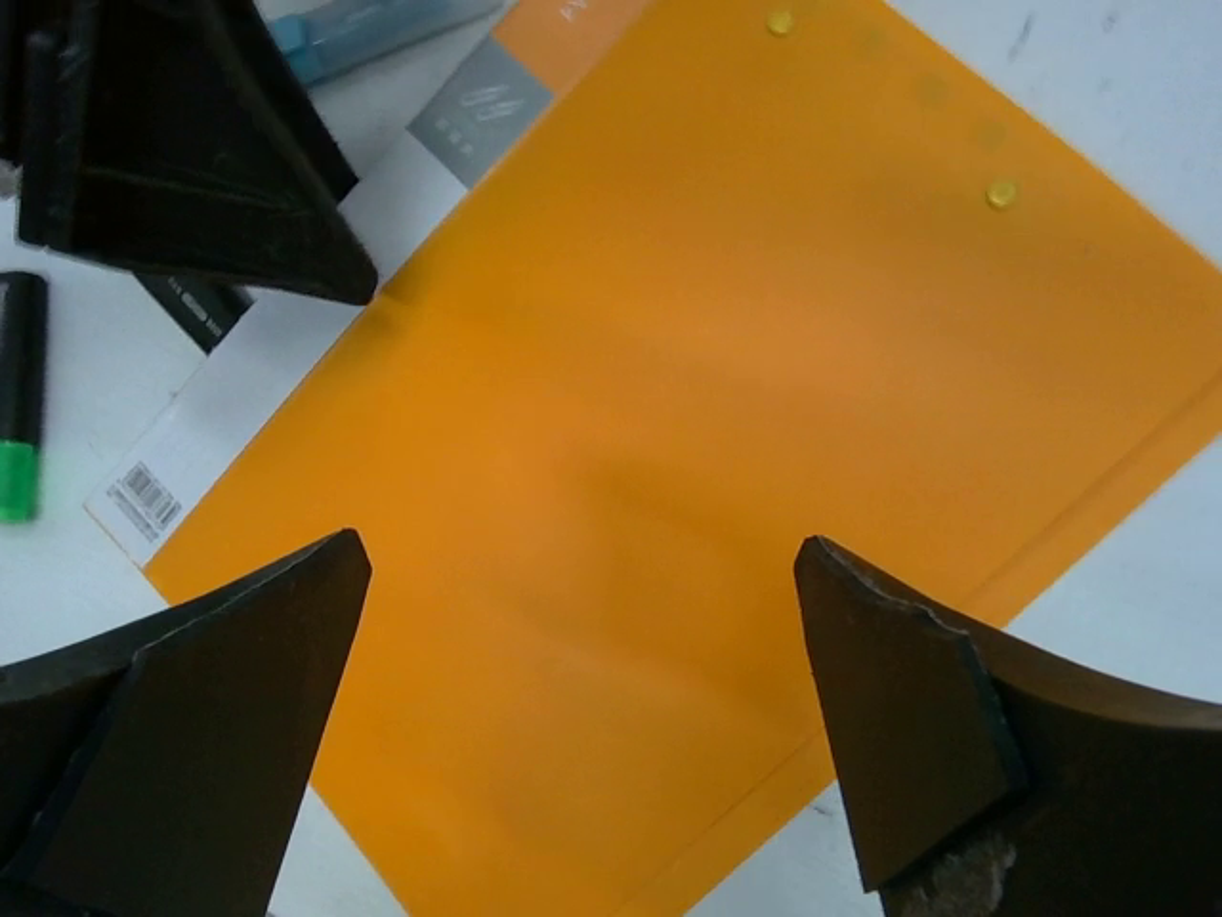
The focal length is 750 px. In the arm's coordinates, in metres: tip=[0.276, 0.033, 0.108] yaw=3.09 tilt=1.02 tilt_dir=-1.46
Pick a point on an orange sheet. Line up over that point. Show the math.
Orange sheet: at (688, 440)
Going straight down, the gripper lands at: (663, 554)
Offset right in the image ≈ 0.009 m
Offset up in the image ≈ 0.036 m
Image right, in the arm's axes = (cos(yaw), sin(yaw)) = (cos(3.09), sin(3.09)) = (-0.999, 0.052)
Image up, in the arm's axes = (-sin(yaw), cos(yaw)) = (-0.052, -0.999)
Move = offset right × image right + offset up × image up = 0.009 × (-0.999, 0.052) + 0.036 × (-0.052, -0.999) = (-0.011, -0.035) m
Target = tip + move = (0.276, 0.033) + (-0.011, -0.035) = (0.265, -0.002) m
Distance to move = √((-0.011)² + (-0.035)²) = 0.037 m
Lined up already (within 0.02 m)? 0.037 ≥ 0.02, so no
